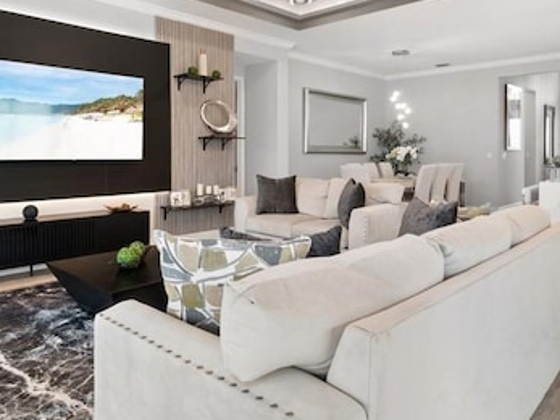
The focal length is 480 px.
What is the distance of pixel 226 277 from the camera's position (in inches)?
57.0

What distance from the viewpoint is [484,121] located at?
8.45 metres

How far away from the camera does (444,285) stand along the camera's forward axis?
1.50 meters

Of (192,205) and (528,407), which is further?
(192,205)

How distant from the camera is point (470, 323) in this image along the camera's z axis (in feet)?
4.99

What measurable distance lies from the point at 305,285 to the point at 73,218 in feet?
12.2

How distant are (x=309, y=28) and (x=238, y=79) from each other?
5.36ft

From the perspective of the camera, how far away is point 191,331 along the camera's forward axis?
1.36m

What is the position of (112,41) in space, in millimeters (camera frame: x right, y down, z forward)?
(-1749, -1755, 4696)

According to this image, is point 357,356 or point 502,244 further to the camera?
point 502,244

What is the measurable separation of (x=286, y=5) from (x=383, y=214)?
2.87 meters

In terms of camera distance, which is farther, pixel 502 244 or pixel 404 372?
pixel 502 244

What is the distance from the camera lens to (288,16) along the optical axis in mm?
5839

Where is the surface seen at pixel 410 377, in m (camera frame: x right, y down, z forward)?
(0.31, 0.39, 1.21)

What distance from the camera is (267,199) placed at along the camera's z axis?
5.13m

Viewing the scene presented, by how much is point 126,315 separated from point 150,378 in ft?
0.80

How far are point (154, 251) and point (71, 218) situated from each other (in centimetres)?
125

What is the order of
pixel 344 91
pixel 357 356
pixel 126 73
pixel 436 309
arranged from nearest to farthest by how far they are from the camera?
1. pixel 357 356
2. pixel 436 309
3. pixel 126 73
4. pixel 344 91

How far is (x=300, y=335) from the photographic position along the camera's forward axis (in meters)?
1.11

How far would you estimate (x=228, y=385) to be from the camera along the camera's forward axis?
115 centimetres

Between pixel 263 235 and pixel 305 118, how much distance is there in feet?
10.8

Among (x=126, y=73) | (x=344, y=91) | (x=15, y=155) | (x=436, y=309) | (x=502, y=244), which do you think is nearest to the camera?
(x=436, y=309)

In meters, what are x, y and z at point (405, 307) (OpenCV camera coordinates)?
(0.31, 0.24, 1.27)
